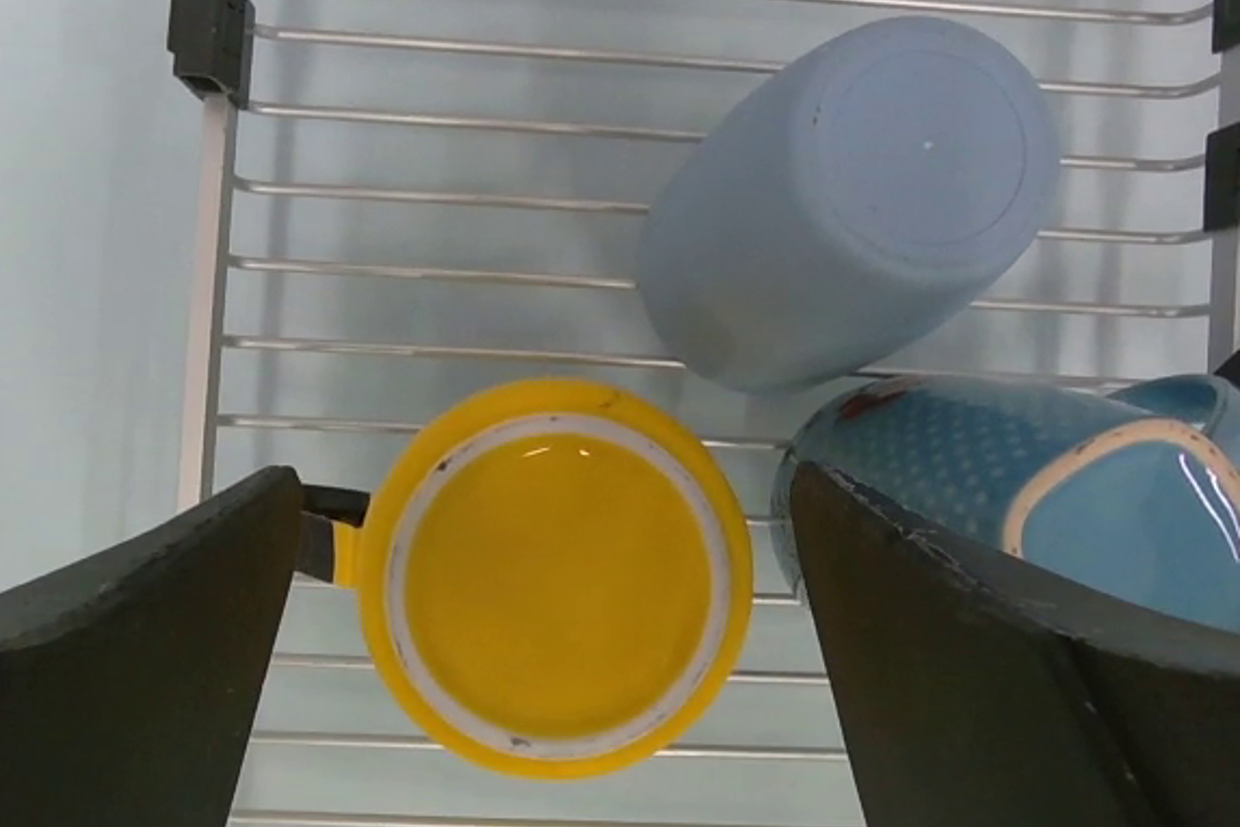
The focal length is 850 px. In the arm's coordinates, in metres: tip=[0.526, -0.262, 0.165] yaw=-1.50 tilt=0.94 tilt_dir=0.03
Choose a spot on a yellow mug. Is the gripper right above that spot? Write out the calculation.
Yellow mug: at (550, 570)
Spot straight below the gripper: (540, 476)
Offset right in the image ≈ 0.002 m
Offset up in the image ≈ -0.019 m
Image right, in the arm's axes = (cos(yaw), sin(yaw)) = (cos(-1.50), sin(-1.50)) = (0.071, -0.997)
Image up, in the arm's axes = (-sin(yaw), cos(yaw)) = (0.997, 0.071)
Move = offset right × image right + offset up × image up = 0.002 × (0.071, -0.997) + (-0.019) × (0.997, 0.071) = (-0.019, -0.003) m
New position = tip + move = (0.526, -0.262) + (-0.019, -0.003) = (0.507, -0.265) m
Length of the move = √((-0.019)² + (-0.003)²) = 0.019 m
Lined up (within 0.02 m)? 0.019 < 0.02, so yes
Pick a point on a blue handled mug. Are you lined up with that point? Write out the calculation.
Blue handled mug: at (1113, 490)
Spot straight below the gripper: (540, 476)
Offset right in the image ≈ 0.106 m
Offset up in the image ≈ -0.004 m
Image right, in the arm's axes = (cos(yaw), sin(yaw)) = (cos(-1.50), sin(-1.50)) = (0.071, -0.997)
Image up, in the arm's axes = (-sin(yaw), cos(yaw)) = (0.997, 0.071)
Move = offset right × image right + offset up × image up = 0.106 × (0.071, -0.997) + (-0.004) × (0.997, 0.071) = (0.004, -0.106) m
New position = tip + move = (0.526, -0.262) + (0.004, -0.106) = (0.530, -0.368) m
Length of the move = √(0.004² + (-0.106)²) = 0.106 m
Lined up (within 0.02 m)? 0.106 ≥ 0.02, so no
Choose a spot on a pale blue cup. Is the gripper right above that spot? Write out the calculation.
Pale blue cup: at (881, 176)
Spot straight below the gripper: (540, 476)
Offset right in the image ≈ 0.062 m
Offset up in the image ≈ 0.055 m
Image right, in the arm's axes = (cos(yaw), sin(yaw)) = (cos(-1.50), sin(-1.50)) = (0.071, -0.997)
Image up, in the arm's axes = (-sin(yaw), cos(yaw)) = (0.997, 0.071)
Move = offset right × image right + offset up × image up = 0.062 × (0.071, -0.997) + 0.055 × (0.997, 0.071) = (0.059, -0.058) m
New position = tip + move = (0.526, -0.262) + (0.059, -0.058) = (0.585, -0.320) m
Length of the move = √(0.059² + (-0.058)²) = 0.083 m
Lined up (within 0.02 m)? 0.083 ≥ 0.02, so no
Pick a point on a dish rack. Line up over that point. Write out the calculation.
Dish rack: at (500, 46)
Spot straight below the gripper: (540, 476)
Offset right in the image ≈ -0.010 m
Offset up in the image ≈ 0.146 m
Image right, in the arm's axes = (cos(yaw), sin(yaw)) = (cos(-1.50), sin(-1.50)) = (0.071, -0.997)
Image up, in the arm's axes = (-sin(yaw), cos(yaw)) = (0.997, 0.071)
Move = offset right × image right + offset up × image up = -0.010 × (0.071, -0.997) + 0.146 × (0.997, 0.071) = (0.145, 0.020) m
New position = tip + move = (0.526, -0.262) + (0.145, 0.020) = (0.671, -0.242) m
Length of the move = √(0.145² + 0.020²) = 0.146 m
Lined up already (within 0.02 m)? 0.146 ≥ 0.02, so no
